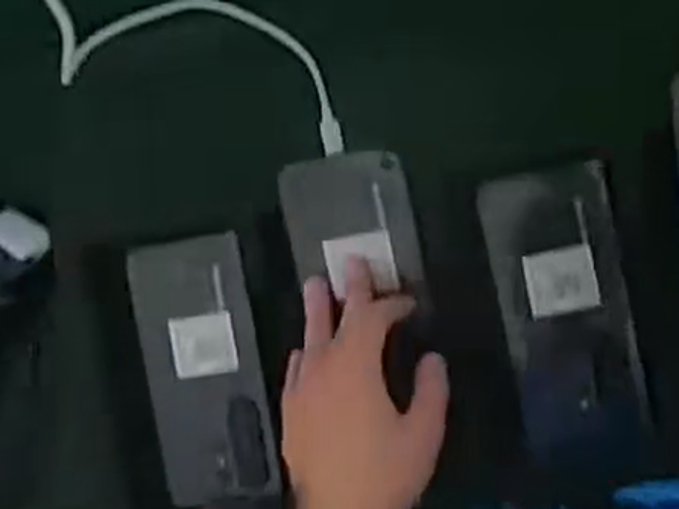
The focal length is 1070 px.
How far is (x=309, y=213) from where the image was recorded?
641 millimetres

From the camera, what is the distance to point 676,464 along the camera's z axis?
61.5 cm

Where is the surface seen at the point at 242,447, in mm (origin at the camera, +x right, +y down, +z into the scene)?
(-61, 121, 671)

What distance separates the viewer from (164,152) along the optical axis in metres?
0.658

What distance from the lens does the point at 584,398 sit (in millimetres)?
632

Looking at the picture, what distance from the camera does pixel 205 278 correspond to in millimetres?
672

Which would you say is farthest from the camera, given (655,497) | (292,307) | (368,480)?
(292,307)

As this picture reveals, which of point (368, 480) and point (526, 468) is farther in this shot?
point (526, 468)

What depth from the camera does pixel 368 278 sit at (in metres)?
0.642

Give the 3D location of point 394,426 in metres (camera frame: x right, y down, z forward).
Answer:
(0.028, 0.089, 0.553)

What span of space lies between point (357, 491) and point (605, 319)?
201mm

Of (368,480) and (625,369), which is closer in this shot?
(368,480)

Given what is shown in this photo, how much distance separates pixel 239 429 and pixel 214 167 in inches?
6.47

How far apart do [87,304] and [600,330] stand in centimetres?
31.9

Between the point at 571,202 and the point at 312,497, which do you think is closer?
the point at 312,497

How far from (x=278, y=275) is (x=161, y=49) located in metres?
0.153

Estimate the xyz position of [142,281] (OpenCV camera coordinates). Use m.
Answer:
(-0.125, 0.017, 0.676)

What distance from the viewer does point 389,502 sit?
20.84 inches

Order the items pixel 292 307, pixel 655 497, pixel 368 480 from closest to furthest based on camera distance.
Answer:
pixel 368 480 < pixel 655 497 < pixel 292 307

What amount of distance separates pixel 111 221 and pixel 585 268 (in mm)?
293

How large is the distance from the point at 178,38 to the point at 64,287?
0.582 ft

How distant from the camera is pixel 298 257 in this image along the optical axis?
648 millimetres

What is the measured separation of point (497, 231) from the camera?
0.639 meters
